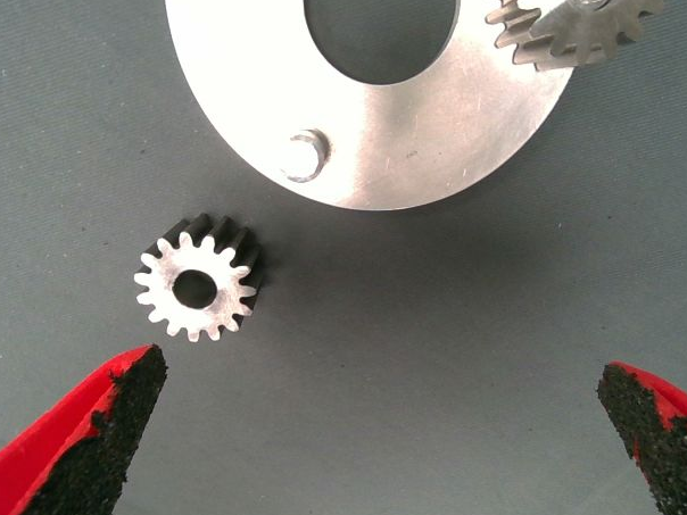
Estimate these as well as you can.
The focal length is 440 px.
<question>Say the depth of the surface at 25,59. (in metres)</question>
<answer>About 0.142 metres.</answer>
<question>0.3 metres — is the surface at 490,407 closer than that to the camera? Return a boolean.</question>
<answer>True</answer>
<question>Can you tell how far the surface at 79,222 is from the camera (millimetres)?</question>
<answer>It's roughly 161 millimetres from the lens.</answer>
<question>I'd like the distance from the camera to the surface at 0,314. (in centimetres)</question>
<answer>It's 17.2 centimetres away.</answer>
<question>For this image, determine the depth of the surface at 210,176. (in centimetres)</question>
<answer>The depth is 15.7 centimetres.</answer>
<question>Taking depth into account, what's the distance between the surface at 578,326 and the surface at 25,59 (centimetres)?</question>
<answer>It's about 22.5 centimetres.</answer>
